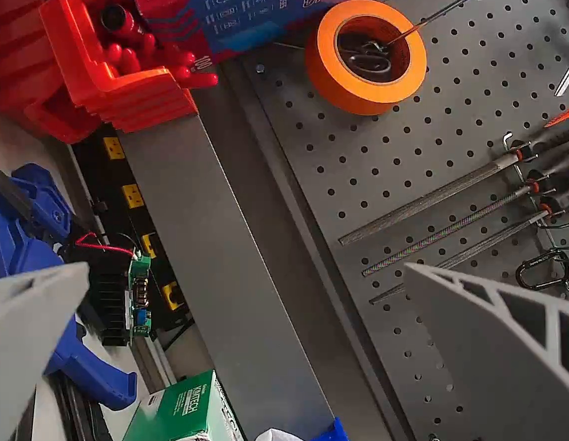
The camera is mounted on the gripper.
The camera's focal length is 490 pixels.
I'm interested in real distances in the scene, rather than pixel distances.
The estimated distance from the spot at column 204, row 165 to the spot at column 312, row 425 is 26.2cm.
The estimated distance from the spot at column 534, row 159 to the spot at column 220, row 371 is 37.8cm.
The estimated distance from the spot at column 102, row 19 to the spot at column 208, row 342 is 30.1cm.
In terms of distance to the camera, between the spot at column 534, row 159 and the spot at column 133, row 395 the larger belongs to the spot at column 534, row 159.
